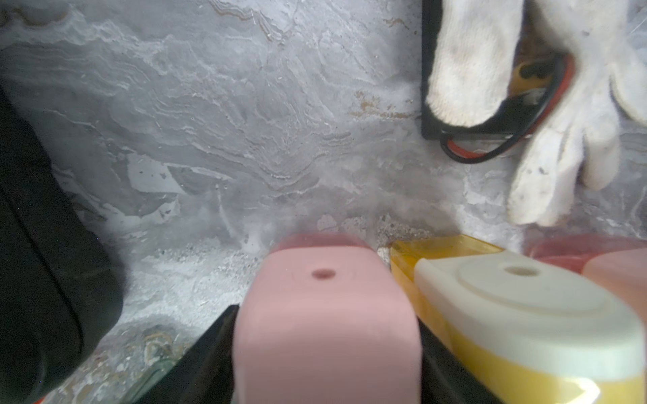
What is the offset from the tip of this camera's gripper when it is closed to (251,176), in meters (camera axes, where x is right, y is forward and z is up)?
(-0.040, 0.039, 0.058)

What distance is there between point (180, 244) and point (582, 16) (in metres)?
0.21

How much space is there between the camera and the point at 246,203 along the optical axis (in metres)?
0.14

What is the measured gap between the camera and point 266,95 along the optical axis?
0.436 feet

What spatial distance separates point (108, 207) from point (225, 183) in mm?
70

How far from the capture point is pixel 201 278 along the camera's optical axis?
13.6 centimetres

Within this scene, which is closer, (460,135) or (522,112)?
(522,112)

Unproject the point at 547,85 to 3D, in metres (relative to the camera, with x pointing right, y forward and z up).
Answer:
(0.089, 0.088, 0.039)

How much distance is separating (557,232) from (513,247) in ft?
0.09

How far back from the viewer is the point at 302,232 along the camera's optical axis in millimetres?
136

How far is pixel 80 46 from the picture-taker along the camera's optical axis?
0.13m

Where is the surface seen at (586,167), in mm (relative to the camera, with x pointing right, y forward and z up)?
(153, 129, 13)

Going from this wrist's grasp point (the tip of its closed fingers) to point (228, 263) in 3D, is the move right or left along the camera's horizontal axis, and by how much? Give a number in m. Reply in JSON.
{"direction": "left", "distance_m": 0.054}

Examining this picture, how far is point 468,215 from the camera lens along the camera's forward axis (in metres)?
0.14

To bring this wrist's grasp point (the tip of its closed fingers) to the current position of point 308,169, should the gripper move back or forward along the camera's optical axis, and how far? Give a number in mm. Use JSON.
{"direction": "forward", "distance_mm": 39}

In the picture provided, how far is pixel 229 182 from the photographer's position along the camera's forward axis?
0.440 feet

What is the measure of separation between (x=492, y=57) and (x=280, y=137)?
0.11m

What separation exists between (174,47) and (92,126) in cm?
6.4

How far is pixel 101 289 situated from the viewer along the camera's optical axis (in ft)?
0.36

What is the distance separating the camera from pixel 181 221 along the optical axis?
5.28 inches

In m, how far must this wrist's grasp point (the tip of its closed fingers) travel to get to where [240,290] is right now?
0.06

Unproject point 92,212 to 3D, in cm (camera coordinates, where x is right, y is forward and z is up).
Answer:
(-13.2, 13.3, -1.2)

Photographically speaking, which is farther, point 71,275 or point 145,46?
point 145,46

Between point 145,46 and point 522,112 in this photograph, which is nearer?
point 522,112

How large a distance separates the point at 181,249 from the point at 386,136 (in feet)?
0.45
